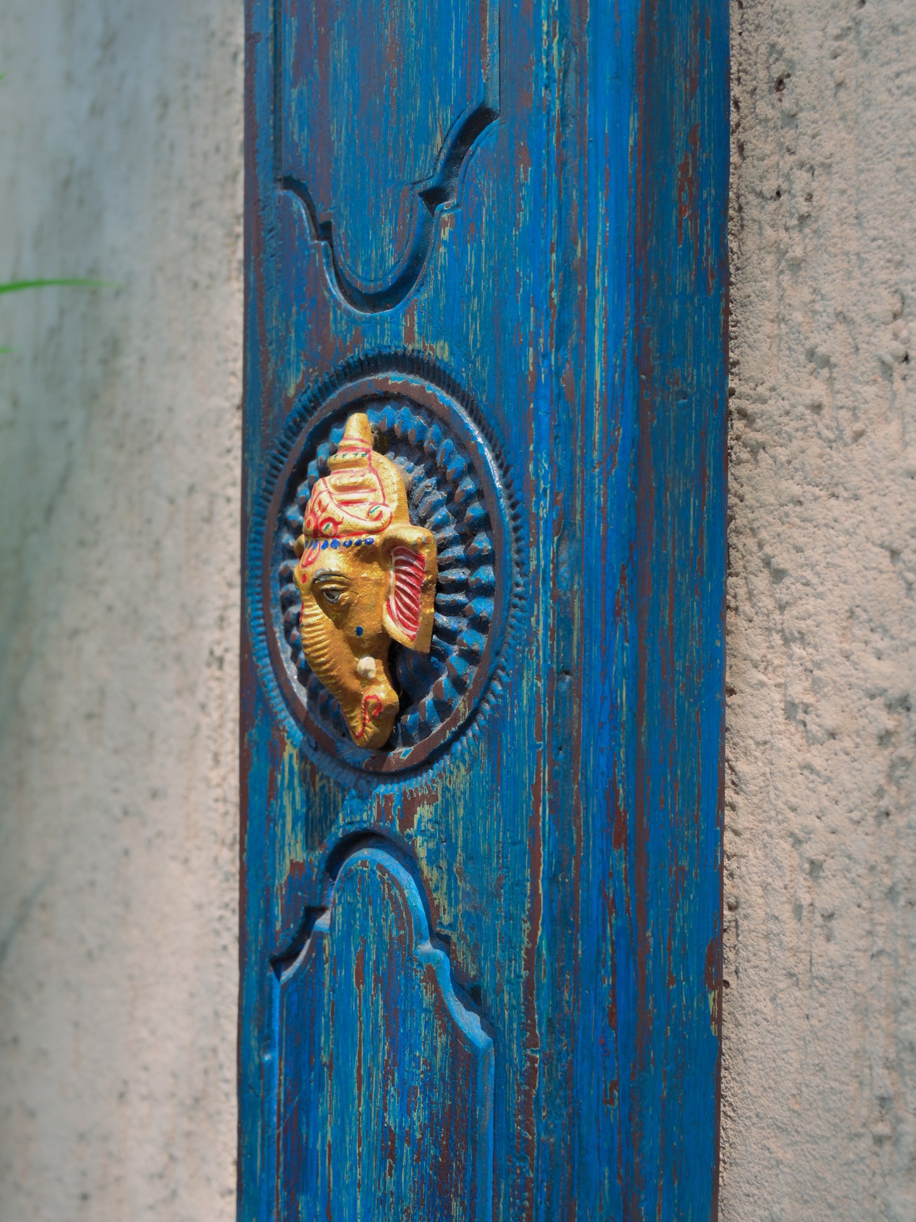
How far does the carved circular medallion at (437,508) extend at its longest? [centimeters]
12.8 centimetres

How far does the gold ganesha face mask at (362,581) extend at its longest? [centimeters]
10.8 centimetres

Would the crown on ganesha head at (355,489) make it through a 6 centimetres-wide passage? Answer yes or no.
yes

